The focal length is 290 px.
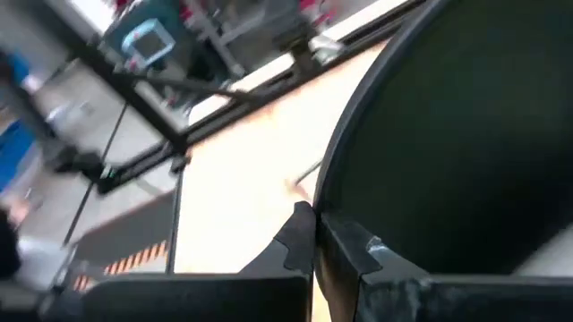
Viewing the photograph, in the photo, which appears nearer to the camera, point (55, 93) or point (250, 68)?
point (250, 68)

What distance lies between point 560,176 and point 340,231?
5.16 inches

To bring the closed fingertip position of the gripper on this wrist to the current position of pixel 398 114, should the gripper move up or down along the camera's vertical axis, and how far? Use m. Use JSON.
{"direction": "up", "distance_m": 0.036}

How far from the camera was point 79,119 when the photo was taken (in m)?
4.049

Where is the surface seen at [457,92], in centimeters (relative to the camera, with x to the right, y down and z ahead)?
(6.6, -2.7, 11.2)

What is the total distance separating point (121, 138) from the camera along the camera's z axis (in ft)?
10.192

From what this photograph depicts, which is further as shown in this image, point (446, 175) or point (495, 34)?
point (446, 175)

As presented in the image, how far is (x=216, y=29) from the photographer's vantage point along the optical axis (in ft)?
8.283

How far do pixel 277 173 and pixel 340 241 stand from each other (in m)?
0.454

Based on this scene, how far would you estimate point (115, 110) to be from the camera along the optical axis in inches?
143.02

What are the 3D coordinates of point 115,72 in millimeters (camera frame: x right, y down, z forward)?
(-348, -177, 575)

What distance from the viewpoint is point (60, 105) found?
3.964 meters

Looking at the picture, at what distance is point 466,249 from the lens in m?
0.147

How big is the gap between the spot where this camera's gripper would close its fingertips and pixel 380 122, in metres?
0.041

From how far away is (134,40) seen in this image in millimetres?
2187

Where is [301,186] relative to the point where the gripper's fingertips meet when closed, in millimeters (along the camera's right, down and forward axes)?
(10, 24, 372)

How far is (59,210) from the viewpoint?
2823 millimetres

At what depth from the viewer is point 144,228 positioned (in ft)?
6.429

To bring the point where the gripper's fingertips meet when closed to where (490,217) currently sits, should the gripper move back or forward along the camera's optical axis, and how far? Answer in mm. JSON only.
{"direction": "forward", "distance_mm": 34}

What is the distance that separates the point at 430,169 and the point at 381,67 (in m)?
0.061

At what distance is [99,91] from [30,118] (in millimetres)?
4235

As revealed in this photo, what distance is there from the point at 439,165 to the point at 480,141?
0.067ft

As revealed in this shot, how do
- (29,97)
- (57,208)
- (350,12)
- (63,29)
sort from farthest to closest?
(57,208) → (350,12) → (29,97) → (63,29)

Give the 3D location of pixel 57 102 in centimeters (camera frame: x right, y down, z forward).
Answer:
(-322.5, -81.8, 400.1)

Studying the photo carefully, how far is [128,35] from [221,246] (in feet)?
7.720

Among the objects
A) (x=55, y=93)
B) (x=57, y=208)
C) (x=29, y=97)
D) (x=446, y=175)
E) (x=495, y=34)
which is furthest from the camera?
(x=55, y=93)

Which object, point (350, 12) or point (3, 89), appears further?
point (350, 12)
